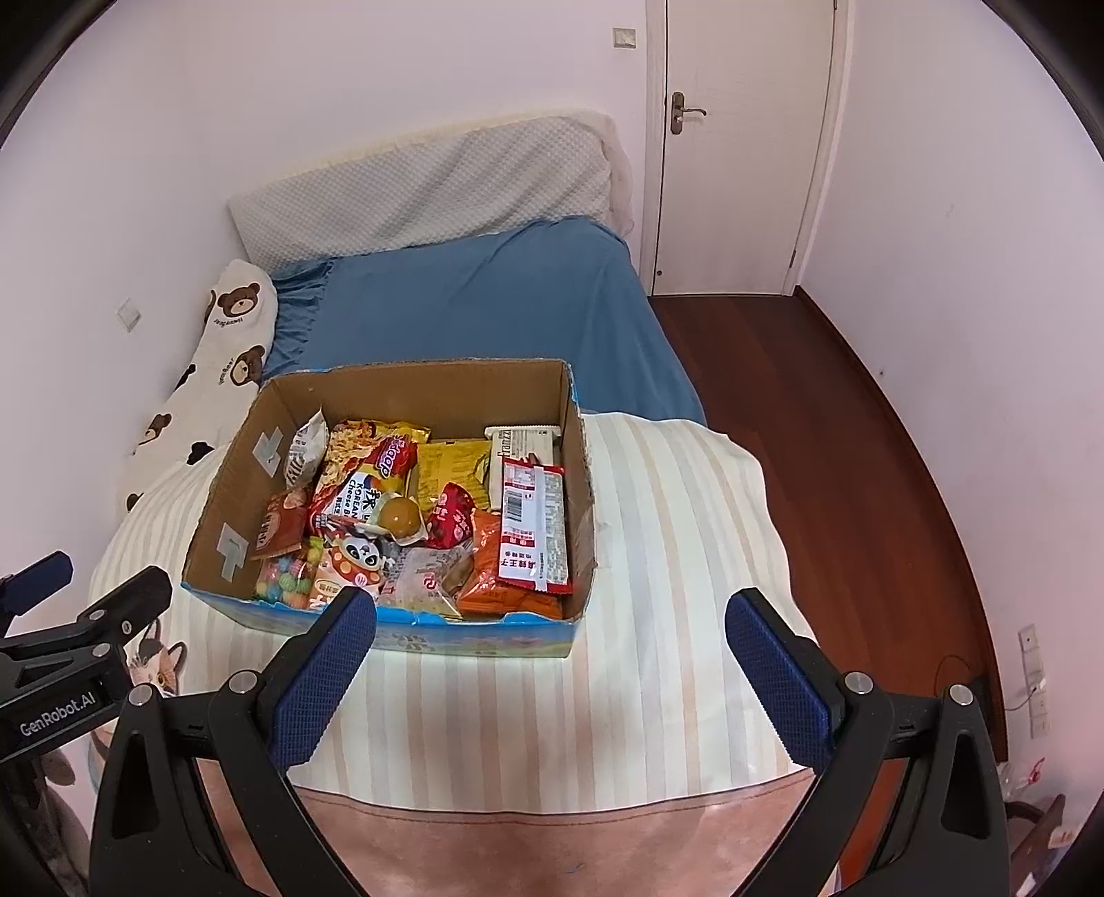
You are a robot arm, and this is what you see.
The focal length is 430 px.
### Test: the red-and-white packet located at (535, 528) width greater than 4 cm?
yes

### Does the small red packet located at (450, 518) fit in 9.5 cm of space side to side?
yes

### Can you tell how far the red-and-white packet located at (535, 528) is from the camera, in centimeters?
Somewhere near 35.5 cm.

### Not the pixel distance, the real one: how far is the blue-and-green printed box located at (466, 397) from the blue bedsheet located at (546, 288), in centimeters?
About 87.8 cm.

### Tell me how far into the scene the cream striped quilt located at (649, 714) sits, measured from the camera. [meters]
Looks like 0.319 m.

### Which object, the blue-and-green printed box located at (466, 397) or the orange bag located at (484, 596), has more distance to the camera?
My answer is the blue-and-green printed box.

